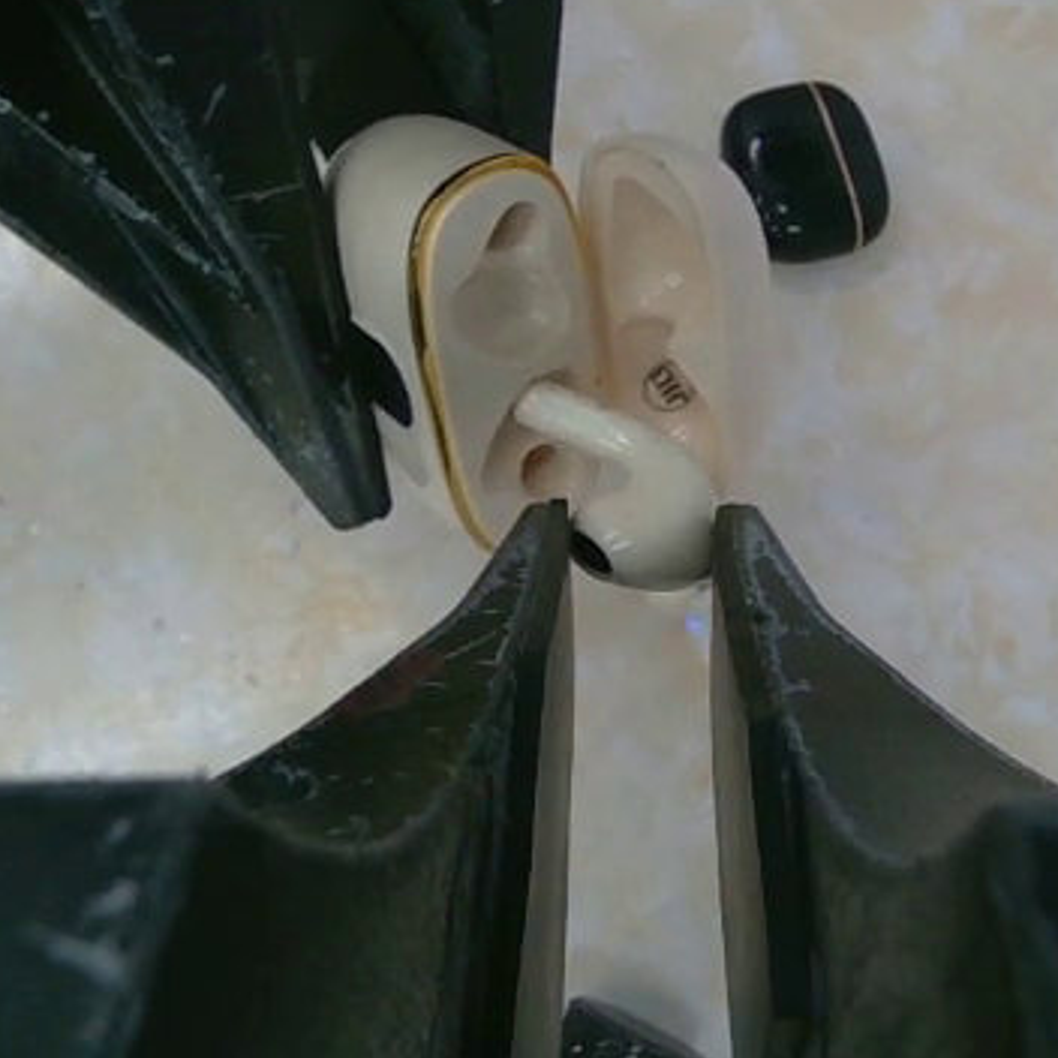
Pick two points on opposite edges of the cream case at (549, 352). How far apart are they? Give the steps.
Physical size ≈ 4.5 cm
Endpoints: (368, 337), (760, 371)
Size in pixels = √((760 − 368)² + (371 − 337)²) = 393 px
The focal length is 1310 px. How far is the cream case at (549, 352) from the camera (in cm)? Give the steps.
Depth = focal length × physical size ÷ size in pixels = 1310 × 4.5 ÷ 393 = 15.0 cm
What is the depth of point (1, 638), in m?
0.330
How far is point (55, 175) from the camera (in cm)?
15.7
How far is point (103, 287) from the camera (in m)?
0.165
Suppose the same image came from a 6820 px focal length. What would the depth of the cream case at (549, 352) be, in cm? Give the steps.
Depth = focal length × physical size ÷ size in pixels = 6820 × 4.5 ÷ 393 = 78.1 cm
